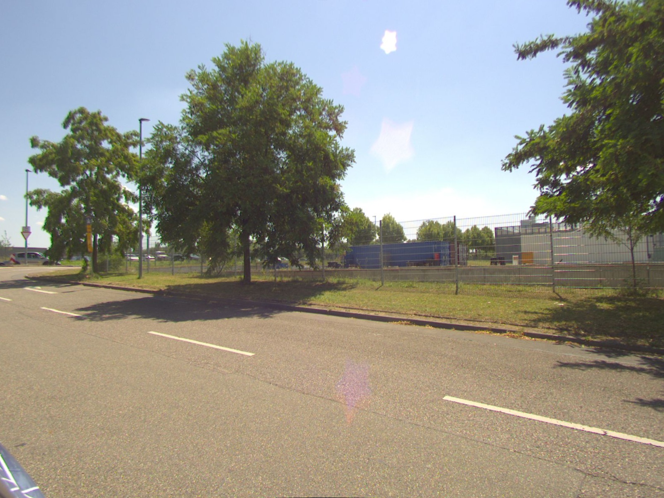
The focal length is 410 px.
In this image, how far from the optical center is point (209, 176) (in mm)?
13098

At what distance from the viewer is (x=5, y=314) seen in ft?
33.6

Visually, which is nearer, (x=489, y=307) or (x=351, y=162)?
(x=489, y=307)

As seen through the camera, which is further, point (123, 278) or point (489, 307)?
point (123, 278)

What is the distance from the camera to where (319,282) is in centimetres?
1476

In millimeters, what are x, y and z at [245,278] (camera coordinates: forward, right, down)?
(17620, -3718, 1216)

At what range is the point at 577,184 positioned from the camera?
24.5ft

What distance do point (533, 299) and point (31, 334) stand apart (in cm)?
1046

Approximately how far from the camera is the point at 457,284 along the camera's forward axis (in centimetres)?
1200

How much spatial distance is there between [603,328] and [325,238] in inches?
353

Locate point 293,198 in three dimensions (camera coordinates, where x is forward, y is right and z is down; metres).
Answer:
(13.01, -1.21, -1.55)

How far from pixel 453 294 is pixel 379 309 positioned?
2658 mm

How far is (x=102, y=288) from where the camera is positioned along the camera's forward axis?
16534mm

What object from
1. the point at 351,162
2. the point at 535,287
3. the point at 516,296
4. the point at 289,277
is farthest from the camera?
the point at 289,277

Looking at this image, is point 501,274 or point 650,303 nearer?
point 650,303

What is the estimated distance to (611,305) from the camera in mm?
8514

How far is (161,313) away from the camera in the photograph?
405 inches

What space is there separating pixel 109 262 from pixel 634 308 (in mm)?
27003

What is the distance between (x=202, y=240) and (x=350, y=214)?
590cm

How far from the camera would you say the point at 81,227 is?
21.6 metres

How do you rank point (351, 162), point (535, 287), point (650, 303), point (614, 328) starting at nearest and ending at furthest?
point (614, 328) → point (650, 303) → point (535, 287) → point (351, 162)

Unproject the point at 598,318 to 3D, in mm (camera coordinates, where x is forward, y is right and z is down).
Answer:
(7486, 4761, 1205)

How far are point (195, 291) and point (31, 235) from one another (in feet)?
102
